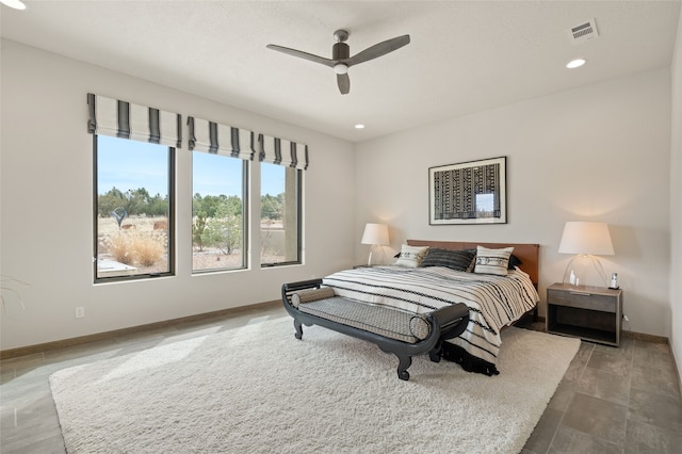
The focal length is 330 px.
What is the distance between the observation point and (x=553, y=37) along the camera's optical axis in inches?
116

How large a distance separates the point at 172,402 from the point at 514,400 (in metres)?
2.40

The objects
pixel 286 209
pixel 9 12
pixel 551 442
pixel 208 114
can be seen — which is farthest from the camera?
pixel 286 209

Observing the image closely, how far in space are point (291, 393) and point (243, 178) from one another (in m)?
3.43

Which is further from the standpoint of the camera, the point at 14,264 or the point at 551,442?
the point at 14,264

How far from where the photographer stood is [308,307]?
3.38 metres

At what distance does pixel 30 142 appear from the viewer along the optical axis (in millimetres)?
3193

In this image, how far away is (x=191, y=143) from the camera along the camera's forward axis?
428 centimetres

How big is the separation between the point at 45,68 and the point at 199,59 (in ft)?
4.92

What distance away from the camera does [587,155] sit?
3957 millimetres

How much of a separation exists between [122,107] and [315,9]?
255 cm

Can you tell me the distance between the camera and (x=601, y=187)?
3.86 meters

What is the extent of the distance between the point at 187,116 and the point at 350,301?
3.13 metres

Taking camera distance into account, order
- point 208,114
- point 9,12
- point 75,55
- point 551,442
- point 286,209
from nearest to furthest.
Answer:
1. point 551,442
2. point 9,12
3. point 75,55
4. point 208,114
5. point 286,209

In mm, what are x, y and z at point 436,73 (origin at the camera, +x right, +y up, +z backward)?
(1052, 1699, -3633)

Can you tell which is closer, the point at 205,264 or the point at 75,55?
the point at 75,55

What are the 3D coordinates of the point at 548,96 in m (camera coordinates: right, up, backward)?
(2.67, 1.68, -4.25)

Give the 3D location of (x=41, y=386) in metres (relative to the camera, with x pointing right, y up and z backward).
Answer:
(-2.34, -1.24, -2.57)

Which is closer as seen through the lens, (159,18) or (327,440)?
(327,440)

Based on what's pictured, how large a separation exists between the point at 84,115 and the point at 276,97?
2.12 metres

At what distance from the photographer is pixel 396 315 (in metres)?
2.99

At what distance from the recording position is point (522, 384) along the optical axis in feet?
8.35

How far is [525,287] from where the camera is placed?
12.7ft
